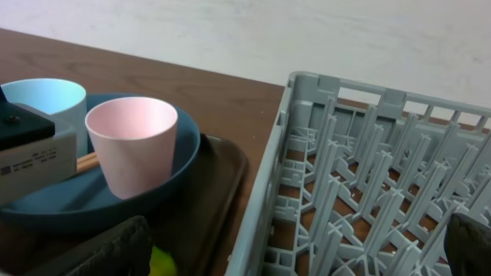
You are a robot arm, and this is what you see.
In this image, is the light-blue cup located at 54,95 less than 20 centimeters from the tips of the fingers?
no

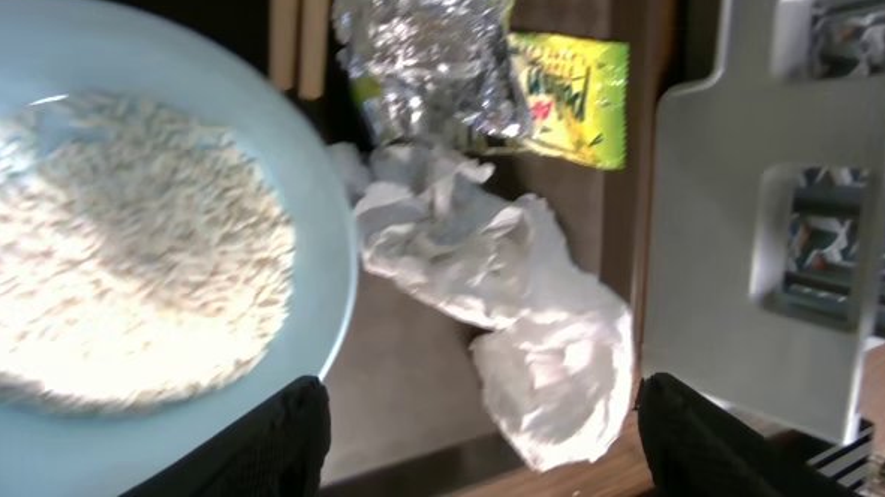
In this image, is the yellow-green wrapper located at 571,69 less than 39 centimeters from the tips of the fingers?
yes

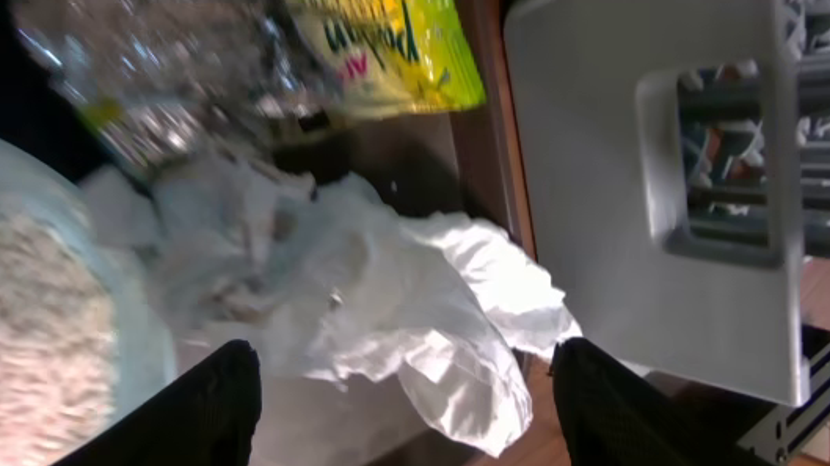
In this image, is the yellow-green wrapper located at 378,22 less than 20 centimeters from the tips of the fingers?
yes

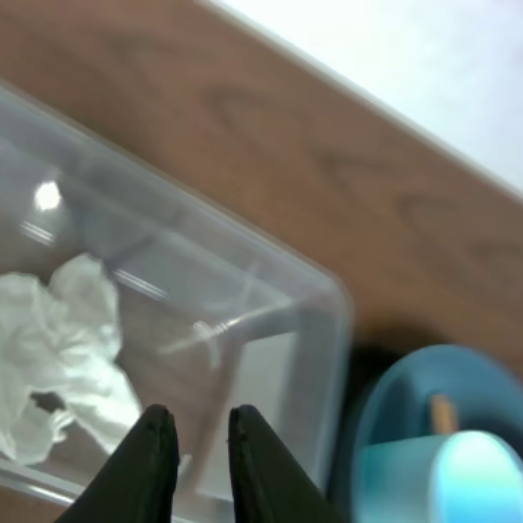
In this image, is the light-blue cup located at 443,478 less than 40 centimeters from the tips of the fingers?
yes

